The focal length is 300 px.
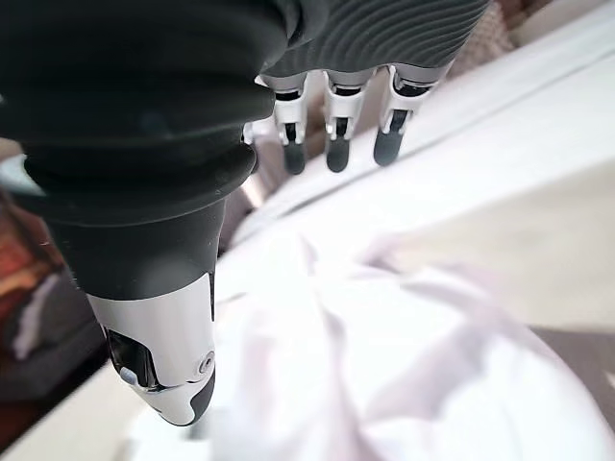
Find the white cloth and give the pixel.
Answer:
[383,365]

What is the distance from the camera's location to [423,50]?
3.66 inches

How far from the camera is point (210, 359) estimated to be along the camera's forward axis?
0.097m

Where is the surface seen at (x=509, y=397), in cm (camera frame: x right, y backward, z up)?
(10.1, -14.2, -7.1)

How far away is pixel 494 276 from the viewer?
0.721 ft

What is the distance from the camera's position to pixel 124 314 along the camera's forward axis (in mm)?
77

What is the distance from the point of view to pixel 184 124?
0.159 ft

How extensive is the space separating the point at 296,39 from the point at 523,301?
0.665ft

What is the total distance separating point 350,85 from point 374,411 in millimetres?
171

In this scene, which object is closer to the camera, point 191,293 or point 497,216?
point 191,293

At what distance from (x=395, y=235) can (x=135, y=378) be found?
1.030 feet

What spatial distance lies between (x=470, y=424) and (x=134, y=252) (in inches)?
6.29

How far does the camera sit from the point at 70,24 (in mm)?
38

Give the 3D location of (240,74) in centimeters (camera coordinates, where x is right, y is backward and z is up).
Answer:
(-1.0, -5.6, 3.1)

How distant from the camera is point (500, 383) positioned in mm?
150

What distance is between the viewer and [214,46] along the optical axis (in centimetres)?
4.8

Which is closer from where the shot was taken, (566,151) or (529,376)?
(529,376)

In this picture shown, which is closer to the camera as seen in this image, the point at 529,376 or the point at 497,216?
the point at 529,376
